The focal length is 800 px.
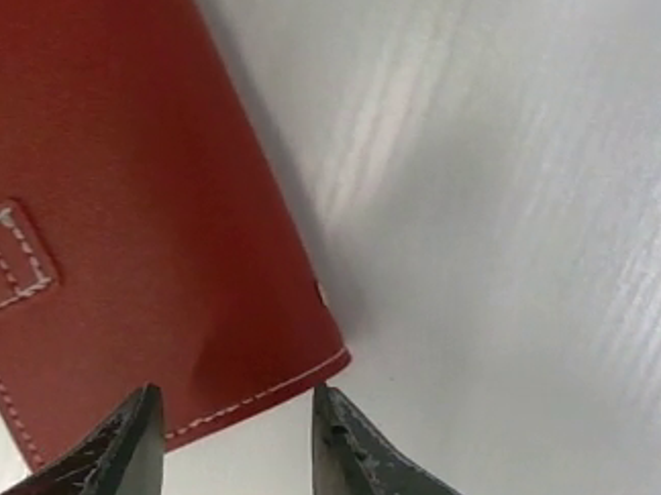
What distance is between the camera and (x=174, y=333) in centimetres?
16.3

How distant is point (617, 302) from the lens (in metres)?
0.164

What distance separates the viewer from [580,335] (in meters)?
0.167

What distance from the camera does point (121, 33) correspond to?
0.518 feet

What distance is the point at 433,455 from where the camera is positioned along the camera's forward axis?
0.592 ft

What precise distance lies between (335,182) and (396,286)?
26mm

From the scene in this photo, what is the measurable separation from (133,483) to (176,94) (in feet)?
0.278

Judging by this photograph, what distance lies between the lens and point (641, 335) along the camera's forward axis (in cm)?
16.4

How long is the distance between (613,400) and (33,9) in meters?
0.142

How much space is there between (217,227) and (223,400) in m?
0.036

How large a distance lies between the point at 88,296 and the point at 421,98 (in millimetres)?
79

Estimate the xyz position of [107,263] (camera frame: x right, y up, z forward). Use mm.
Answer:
(-46, -3, 162)

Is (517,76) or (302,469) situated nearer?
(517,76)

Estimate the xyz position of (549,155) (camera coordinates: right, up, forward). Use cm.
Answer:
(4.2, 1.8, 16.2)

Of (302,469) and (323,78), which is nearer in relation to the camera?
(323,78)

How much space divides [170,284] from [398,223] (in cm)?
5.0

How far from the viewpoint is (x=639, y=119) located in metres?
0.157

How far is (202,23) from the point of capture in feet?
0.549

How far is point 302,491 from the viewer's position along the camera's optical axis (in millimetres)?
191

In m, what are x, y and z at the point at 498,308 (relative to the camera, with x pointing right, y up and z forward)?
(0.035, -0.013, 0.170)

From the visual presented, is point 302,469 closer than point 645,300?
No
